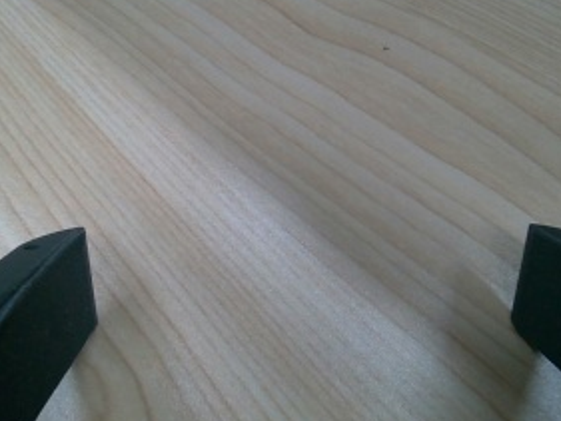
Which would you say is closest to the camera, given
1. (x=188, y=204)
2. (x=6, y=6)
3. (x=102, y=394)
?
(x=102, y=394)

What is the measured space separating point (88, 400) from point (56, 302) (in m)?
0.053

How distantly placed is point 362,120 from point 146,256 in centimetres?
9.2

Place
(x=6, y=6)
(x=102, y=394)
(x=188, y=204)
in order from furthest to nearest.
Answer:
1. (x=6, y=6)
2. (x=188, y=204)
3. (x=102, y=394)

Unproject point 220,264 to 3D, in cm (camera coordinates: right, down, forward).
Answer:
(-1.9, 1.7, 13.5)

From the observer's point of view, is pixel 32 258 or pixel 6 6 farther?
pixel 6 6

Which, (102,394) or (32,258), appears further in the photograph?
(102,394)

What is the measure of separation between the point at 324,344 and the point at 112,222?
77 mm

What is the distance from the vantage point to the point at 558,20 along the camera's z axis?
0.636 ft

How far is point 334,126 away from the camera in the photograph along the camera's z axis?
0.163 meters

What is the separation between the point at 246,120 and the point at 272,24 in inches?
2.10

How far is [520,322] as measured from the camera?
10.1 centimetres

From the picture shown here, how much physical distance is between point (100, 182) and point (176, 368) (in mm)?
69

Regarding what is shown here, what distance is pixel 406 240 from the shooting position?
5.61 inches

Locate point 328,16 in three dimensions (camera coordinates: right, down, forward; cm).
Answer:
(2.1, -8.5, 19.0)

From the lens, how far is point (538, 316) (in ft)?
0.302

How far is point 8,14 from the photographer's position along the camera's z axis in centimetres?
18.4

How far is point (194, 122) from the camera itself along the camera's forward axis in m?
0.161

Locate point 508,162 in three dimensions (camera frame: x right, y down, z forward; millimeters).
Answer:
(81, -17, 158)

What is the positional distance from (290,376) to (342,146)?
81 mm

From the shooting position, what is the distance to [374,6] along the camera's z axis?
0.194 meters

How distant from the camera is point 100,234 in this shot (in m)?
0.138
